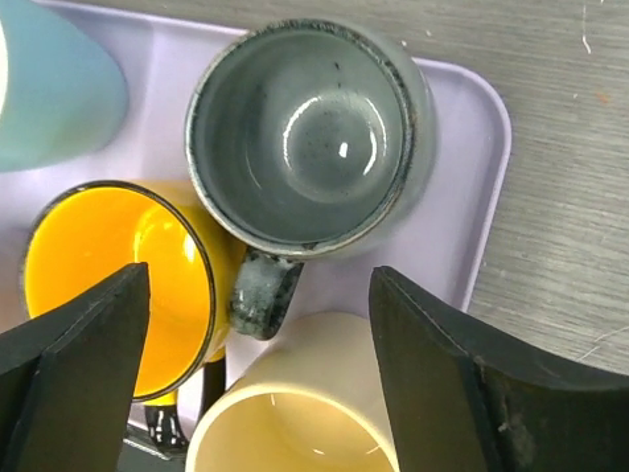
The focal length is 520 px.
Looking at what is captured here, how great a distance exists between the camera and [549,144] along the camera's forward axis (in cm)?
24.1

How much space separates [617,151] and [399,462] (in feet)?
0.598

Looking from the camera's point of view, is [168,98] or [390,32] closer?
[390,32]

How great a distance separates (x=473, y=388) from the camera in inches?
3.14

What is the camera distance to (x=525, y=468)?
0.067 meters

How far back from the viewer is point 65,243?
0.214m

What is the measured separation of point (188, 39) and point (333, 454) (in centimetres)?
21.9

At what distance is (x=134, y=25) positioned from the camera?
0.875 feet

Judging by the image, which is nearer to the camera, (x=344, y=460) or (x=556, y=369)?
(x=556, y=369)

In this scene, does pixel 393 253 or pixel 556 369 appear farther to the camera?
pixel 393 253

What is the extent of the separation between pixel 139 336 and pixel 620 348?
0.214m

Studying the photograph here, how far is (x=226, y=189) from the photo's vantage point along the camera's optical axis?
18.9 cm

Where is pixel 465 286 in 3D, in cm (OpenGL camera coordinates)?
(6.9, -2.3, -24.8)

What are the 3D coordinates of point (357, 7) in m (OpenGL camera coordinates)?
(0.021, 0.111, -0.249)

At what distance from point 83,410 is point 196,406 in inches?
8.08

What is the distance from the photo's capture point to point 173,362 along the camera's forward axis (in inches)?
7.96

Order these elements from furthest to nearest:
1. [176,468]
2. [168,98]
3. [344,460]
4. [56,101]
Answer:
[176,468] > [168,98] > [344,460] > [56,101]

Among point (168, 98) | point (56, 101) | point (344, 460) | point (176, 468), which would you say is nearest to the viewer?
point (56, 101)

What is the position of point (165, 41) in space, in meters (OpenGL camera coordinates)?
(-0.080, 0.104, -0.268)

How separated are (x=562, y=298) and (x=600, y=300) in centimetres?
1.5

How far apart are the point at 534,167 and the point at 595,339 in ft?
0.269

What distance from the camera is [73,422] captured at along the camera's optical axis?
90 mm

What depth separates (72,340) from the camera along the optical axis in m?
0.089
